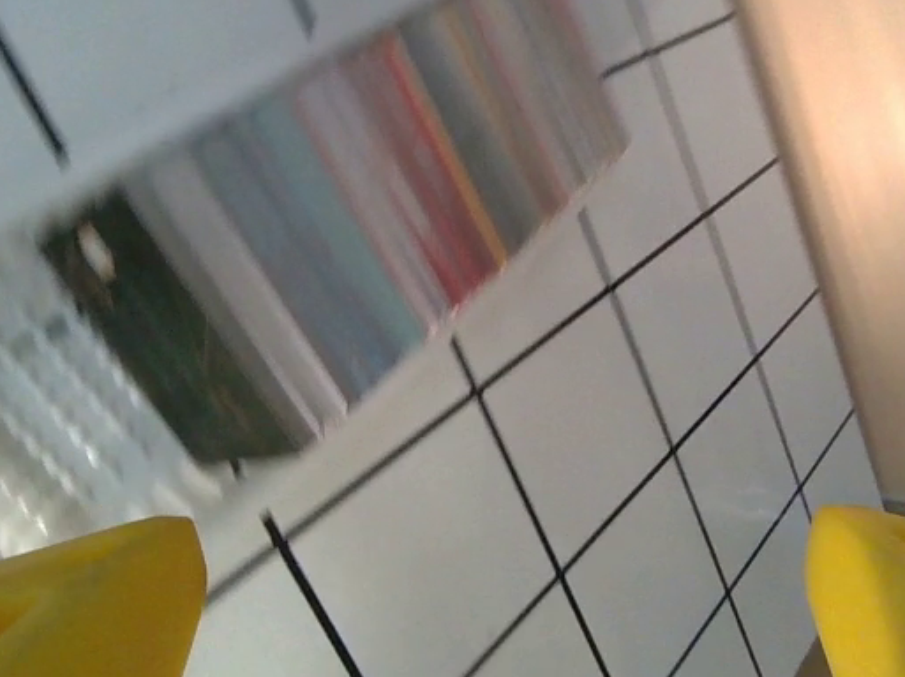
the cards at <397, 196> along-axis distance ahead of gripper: 13.7 cm
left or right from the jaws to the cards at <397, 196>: left
